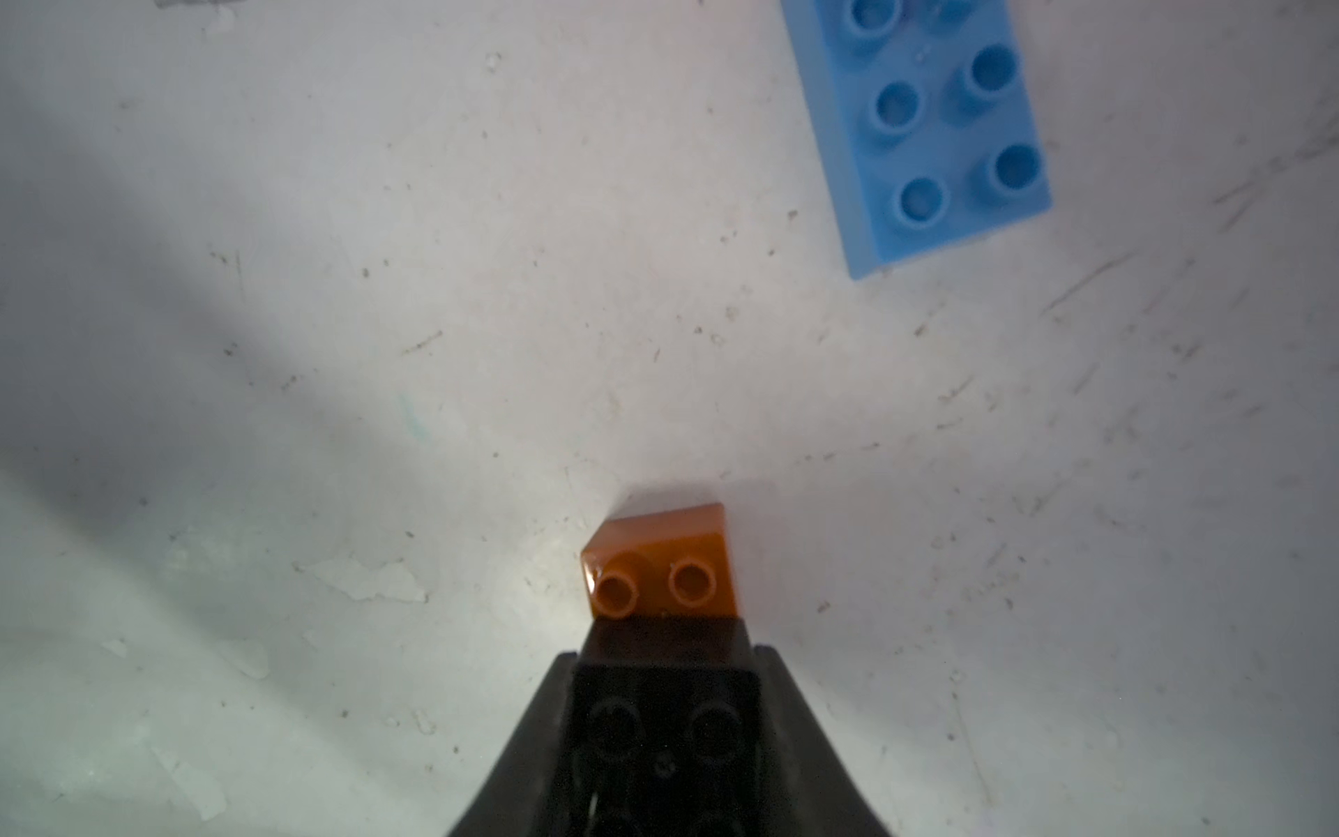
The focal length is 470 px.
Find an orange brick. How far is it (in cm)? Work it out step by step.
Location: (653, 559)
Edges: (585, 578), (728, 559)
Span in pixels = sqrt((728 - 585)^2 + (578 - 559)^2) = 144 px
Physical span: about 2.9 cm
Depth = focal length * physical span / span in pixels = 470 * 2.9 / 144 = 9.5 cm
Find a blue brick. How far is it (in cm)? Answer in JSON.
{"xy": [909, 68], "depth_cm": 8.0}
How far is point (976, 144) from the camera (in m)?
0.080
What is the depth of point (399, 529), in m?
0.122
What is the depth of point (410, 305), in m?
0.114
